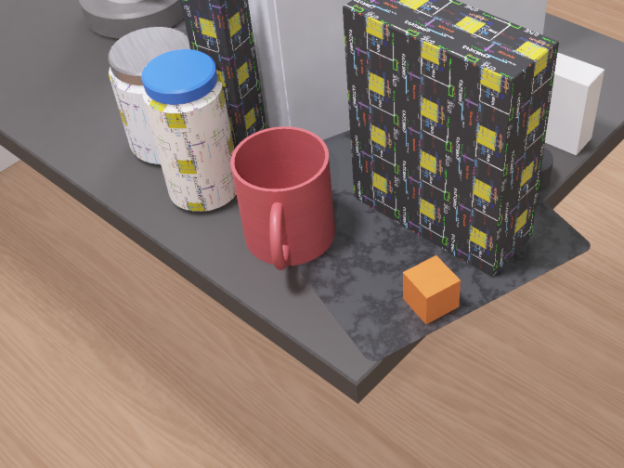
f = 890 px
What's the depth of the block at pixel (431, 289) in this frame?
72.2 cm.
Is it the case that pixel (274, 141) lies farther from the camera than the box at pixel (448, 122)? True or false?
True.
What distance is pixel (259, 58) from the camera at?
87.2 cm.
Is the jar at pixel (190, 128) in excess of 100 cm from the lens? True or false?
False.
